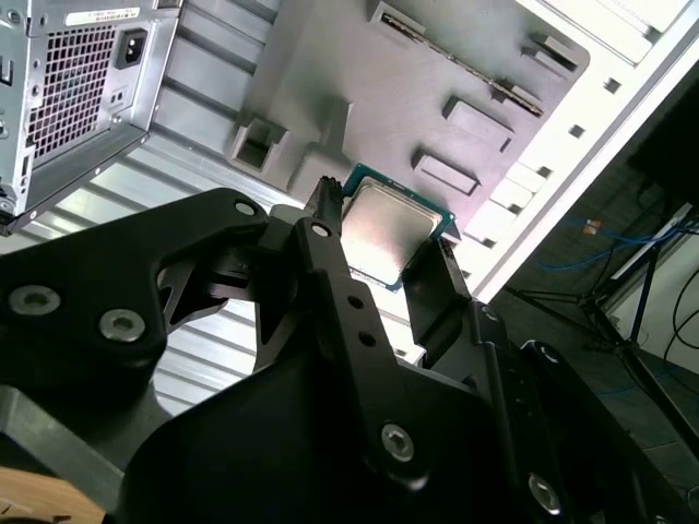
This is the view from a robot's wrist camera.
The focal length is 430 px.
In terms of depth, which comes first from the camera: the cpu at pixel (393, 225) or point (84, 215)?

Pretty sure it's the cpu at pixel (393, 225).

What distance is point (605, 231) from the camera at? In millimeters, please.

Approximately 1341 mm.

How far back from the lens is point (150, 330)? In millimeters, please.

Roughly 66 mm from the viewpoint.

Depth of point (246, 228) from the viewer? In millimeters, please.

Approximately 101 mm.

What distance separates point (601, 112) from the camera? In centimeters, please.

About 34.3 cm.

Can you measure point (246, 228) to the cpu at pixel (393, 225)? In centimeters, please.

It's about 5.8 cm.

